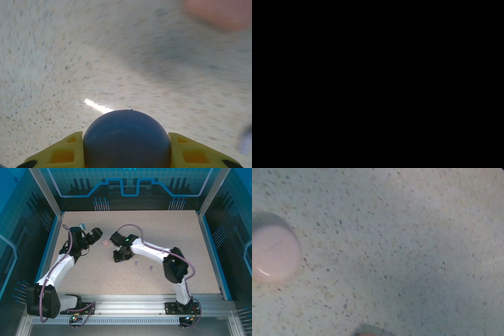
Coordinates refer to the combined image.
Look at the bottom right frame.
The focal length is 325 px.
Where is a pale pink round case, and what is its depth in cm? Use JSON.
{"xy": [269, 253], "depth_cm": 25.3}
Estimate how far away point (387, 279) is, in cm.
36.2
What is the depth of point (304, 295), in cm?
28.6
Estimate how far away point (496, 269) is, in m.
0.54
